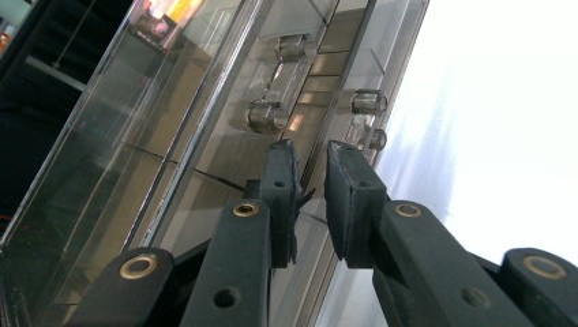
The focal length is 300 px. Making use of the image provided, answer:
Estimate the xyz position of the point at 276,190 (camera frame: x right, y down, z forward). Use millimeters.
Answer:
(-3, 7, 74)

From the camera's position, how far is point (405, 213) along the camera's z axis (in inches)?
2.75

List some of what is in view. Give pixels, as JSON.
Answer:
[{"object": "smoky see-through compartment box", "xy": [169, 102]}]

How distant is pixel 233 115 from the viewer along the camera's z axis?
0.297 feet

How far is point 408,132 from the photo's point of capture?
0.512 ft

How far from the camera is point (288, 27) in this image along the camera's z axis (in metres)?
0.100

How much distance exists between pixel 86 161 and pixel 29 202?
33 millimetres

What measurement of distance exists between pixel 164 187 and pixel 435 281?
7.0 cm

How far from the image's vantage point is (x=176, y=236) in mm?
84

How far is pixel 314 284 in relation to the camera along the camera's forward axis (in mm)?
140

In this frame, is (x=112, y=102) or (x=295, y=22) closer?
(x=295, y=22)

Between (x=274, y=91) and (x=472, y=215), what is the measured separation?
0.329 feet

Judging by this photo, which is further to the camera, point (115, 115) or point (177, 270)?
point (115, 115)

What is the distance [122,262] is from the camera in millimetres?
57

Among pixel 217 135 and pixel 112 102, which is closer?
pixel 217 135

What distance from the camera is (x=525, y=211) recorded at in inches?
4.61

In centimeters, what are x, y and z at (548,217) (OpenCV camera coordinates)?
(9.9, 2.1, 11.2)

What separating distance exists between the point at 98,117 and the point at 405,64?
0.586 feet
